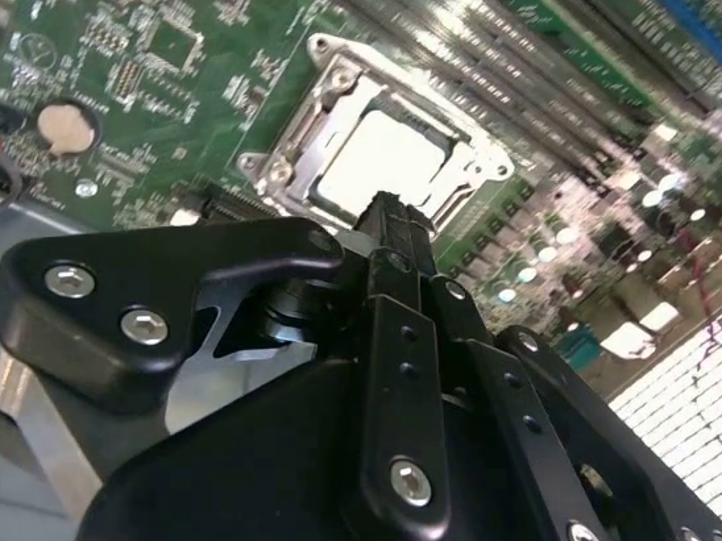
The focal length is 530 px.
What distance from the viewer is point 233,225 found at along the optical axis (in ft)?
0.328

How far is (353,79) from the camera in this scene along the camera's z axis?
195 mm

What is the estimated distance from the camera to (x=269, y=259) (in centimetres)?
9.7

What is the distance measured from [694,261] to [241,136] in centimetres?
21.7

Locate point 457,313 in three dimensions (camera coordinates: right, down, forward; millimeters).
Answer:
(21, 9, 115)

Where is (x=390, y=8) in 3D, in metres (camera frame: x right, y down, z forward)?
(0.011, -0.095, 0.185)

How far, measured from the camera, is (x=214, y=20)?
185mm

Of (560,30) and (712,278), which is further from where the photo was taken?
(712,278)

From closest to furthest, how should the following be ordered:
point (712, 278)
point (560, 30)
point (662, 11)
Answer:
point (560, 30), point (662, 11), point (712, 278)

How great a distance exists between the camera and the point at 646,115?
0.201 m

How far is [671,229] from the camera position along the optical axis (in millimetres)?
235

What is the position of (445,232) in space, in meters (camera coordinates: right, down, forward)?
(0.040, -0.018, 0.245)

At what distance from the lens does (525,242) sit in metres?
0.252

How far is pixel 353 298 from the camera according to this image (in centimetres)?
11.3

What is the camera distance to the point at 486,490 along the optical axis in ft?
0.249

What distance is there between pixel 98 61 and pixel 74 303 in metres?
0.159

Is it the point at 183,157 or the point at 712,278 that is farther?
the point at 712,278

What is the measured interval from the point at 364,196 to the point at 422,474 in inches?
6.54

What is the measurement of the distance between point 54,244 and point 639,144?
217 millimetres

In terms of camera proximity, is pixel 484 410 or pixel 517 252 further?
pixel 517 252

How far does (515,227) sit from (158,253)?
0.190 meters

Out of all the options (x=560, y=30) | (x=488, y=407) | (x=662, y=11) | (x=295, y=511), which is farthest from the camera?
(x=662, y=11)

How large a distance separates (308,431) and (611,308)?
23.0 centimetres
